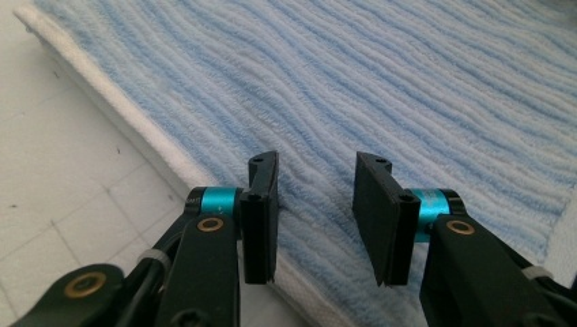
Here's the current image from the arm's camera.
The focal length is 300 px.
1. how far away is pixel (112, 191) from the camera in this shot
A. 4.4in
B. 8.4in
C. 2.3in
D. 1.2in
A.
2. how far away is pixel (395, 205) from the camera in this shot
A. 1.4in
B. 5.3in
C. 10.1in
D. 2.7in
D.
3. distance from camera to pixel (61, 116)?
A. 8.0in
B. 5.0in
B.
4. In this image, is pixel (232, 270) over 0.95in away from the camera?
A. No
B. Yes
B.
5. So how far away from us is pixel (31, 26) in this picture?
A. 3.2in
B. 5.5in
B.
